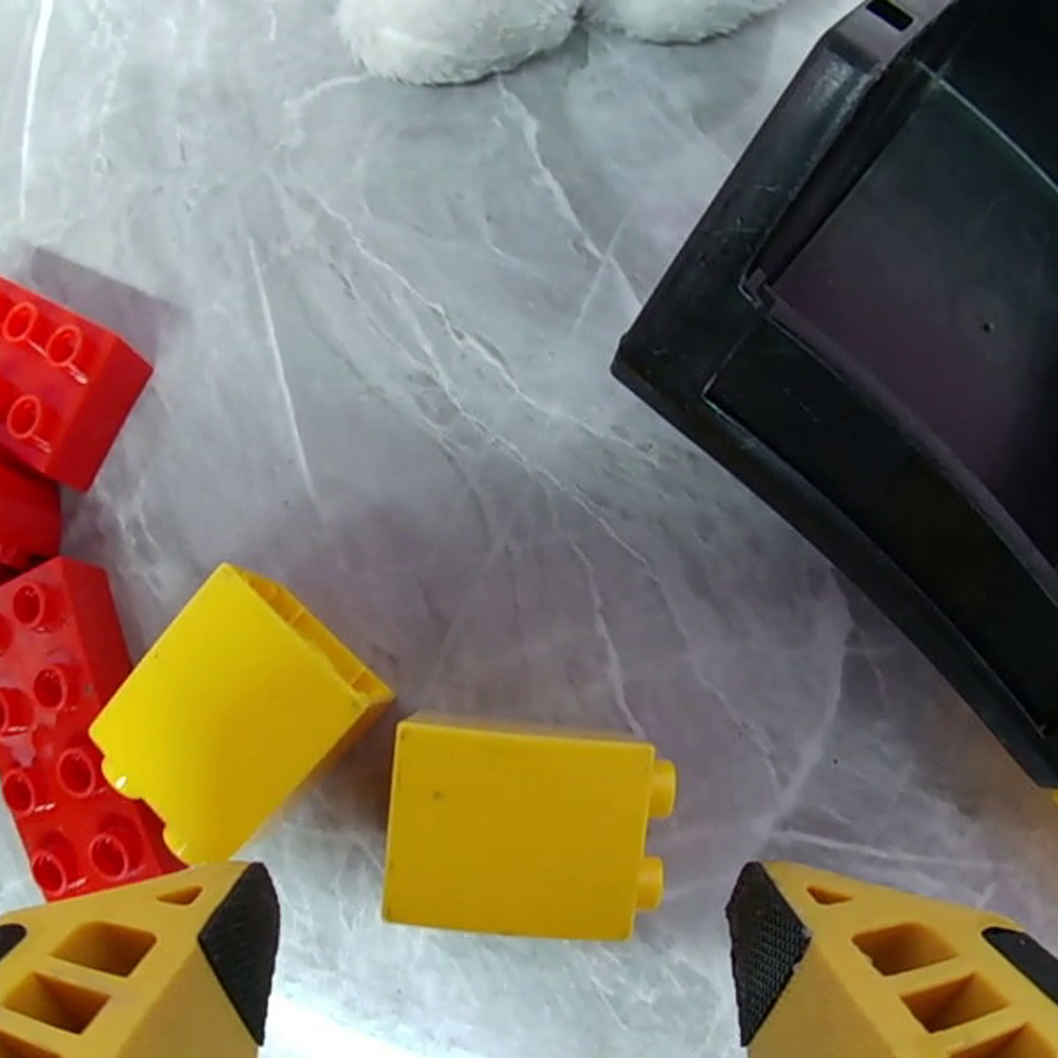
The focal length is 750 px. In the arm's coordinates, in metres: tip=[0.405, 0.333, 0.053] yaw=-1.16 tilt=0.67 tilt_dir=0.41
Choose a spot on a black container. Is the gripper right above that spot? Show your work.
Black container: at (967, 352)
Spot straight below the gripper: (511, 885)
Offset right in the image ≈ 0.112 m
Offset up in the image ≈ 0.102 m
Image right, in the arm's axes = (cos(yaw), sin(yaw)) = (cos(-1.16), sin(-1.16)) = (0.399, -0.917)
Image up, in the arm's axes = (-sin(yaw), cos(yaw)) = (0.917, 0.399)
Move = offset right × image right + offset up × image up = 0.112 × (0.399, -0.917) + 0.102 × (0.917, 0.399) = (0.138, -0.062) m
Target = tip + move = (0.405, 0.333) + (0.138, -0.062) = (0.543, 0.271) m
Distance to move = √(0.138² + (-0.062)²) = 0.151 m
Lined up (within 0.02 m)? 0.151 ≥ 0.02, so no
